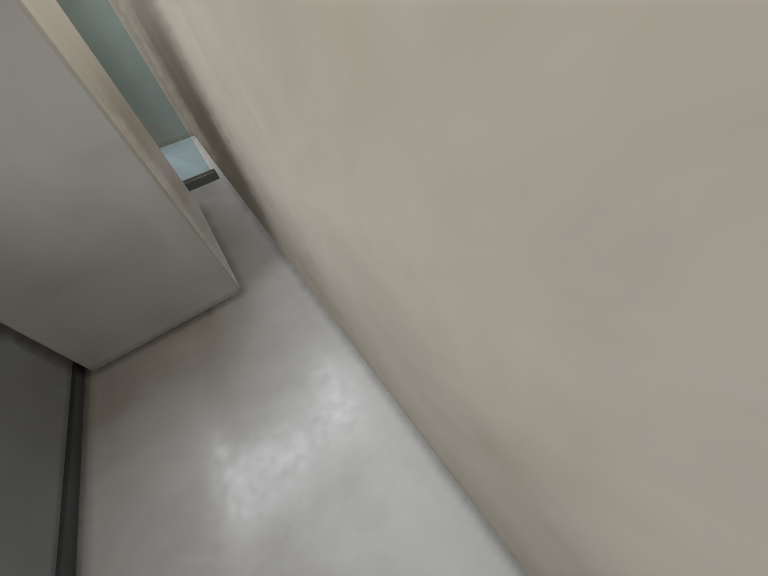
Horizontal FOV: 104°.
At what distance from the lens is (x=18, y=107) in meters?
0.879

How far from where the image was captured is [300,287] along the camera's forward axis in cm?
160.4

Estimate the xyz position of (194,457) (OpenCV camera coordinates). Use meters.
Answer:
(-0.691, 0.618, 1.101)

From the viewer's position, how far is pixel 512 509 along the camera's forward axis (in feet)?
1.841

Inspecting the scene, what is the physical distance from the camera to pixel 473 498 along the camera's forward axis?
2.740 ft

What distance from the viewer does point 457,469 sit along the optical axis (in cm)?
80.7

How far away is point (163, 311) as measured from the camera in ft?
4.788

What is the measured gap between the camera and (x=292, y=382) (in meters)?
1.242

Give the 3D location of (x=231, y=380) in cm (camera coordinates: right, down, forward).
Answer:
(-65.2, 39.5, 129.1)

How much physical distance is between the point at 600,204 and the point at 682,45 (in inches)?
2.41

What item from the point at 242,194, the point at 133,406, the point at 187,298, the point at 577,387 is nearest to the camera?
the point at 577,387

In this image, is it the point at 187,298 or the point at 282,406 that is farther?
the point at 187,298

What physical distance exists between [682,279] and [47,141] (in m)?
1.509

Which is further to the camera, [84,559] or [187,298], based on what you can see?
[187,298]

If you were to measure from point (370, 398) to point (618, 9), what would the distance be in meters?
1.172

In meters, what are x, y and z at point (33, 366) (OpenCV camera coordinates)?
(-1.419, 0.318, 1.223)

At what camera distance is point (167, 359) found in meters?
1.418

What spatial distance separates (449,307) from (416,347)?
20.7 cm

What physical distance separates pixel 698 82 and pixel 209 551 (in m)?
1.341

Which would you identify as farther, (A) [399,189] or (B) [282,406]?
(B) [282,406]

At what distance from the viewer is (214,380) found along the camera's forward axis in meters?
1.304

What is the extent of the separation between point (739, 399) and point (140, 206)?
1.564 meters

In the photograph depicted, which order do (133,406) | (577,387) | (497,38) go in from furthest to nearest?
1. (133,406)
2. (577,387)
3. (497,38)
